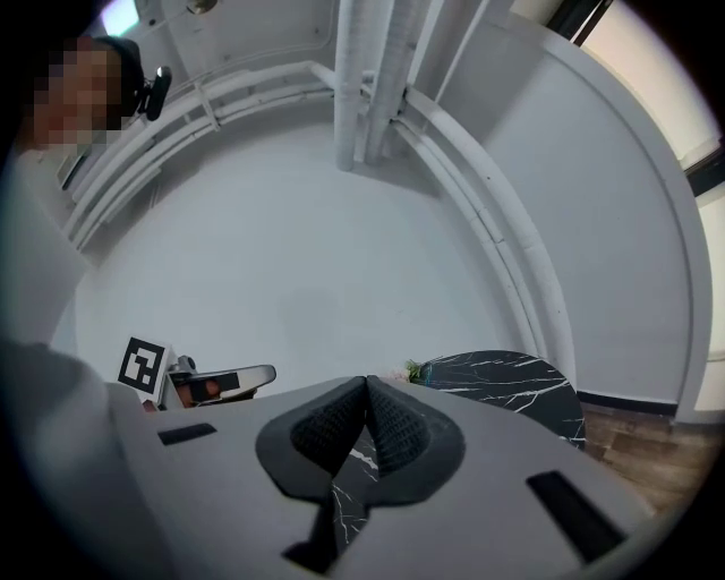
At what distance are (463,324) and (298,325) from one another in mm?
936

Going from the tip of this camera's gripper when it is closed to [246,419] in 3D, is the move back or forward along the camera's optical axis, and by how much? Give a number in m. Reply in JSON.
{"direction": "back", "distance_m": 0.057}

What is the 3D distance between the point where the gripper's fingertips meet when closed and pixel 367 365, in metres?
0.79

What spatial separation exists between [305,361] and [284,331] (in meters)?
0.18

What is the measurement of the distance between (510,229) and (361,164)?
104.1 centimetres

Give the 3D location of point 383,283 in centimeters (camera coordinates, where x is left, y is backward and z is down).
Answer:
(-10.7, -91.8, -4.9)

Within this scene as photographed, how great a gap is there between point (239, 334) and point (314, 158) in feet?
4.18

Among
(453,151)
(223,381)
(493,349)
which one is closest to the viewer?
(223,381)

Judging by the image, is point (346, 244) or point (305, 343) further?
point (346, 244)

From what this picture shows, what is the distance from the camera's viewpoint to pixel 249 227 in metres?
0.89

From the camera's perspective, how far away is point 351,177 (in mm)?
1034

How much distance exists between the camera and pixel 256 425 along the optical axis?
0.05 m

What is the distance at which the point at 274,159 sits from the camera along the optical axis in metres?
1.01

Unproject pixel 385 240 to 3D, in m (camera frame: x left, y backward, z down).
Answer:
(-0.128, -0.968, -0.304)

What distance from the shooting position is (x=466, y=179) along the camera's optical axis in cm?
63.5

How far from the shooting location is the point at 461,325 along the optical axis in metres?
0.93

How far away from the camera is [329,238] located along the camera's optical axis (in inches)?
36.61

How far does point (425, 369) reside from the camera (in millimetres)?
758

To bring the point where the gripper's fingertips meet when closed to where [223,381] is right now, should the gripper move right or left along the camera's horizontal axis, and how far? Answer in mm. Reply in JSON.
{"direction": "left", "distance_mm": 147}

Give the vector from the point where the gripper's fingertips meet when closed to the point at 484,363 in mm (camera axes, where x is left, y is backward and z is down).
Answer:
(-468, -442, 216)

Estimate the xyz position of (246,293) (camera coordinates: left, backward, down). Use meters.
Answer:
(0.632, -0.816, 0.006)

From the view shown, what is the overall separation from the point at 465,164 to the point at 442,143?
0.18 meters

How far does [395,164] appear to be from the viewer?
1.10m

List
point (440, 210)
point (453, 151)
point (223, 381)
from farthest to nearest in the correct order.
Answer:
point (440, 210)
point (453, 151)
point (223, 381)

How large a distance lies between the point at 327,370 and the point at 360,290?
44.5 cm

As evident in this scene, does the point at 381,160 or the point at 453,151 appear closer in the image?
the point at 453,151

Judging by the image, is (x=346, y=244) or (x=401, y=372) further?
(x=346, y=244)
